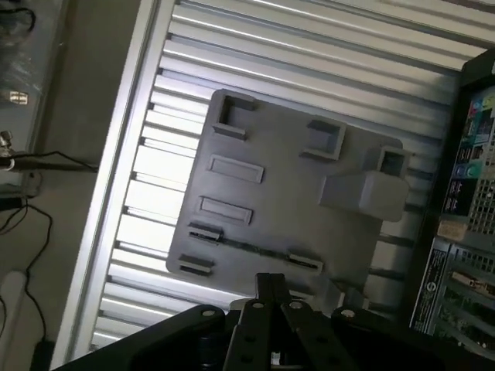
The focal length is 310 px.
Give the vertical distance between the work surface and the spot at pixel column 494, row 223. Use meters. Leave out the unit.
0.09

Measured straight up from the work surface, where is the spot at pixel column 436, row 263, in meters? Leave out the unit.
0.02

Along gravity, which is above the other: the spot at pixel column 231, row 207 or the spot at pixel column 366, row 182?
spot at pixel column 366, row 182

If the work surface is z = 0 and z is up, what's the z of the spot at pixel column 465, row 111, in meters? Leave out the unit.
0.02

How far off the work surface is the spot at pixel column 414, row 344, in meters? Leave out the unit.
0.26

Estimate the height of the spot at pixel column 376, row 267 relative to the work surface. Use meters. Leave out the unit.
0.00

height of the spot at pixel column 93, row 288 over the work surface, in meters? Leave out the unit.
0.00

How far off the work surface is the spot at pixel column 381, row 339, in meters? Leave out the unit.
0.25

